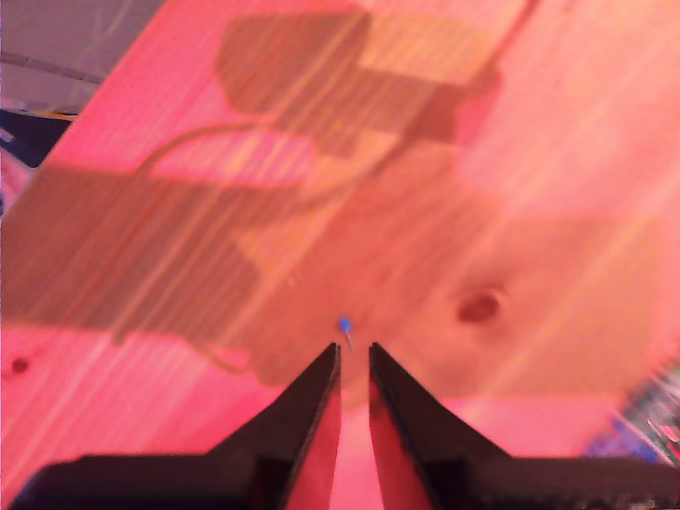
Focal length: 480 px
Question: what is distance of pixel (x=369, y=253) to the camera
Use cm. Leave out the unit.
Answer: 17.5

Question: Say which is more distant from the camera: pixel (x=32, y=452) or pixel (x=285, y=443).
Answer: pixel (x=32, y=452)

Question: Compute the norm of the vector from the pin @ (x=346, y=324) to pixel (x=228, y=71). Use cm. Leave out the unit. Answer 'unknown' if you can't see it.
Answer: 9.7

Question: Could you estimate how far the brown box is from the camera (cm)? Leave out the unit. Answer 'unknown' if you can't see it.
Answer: unknown

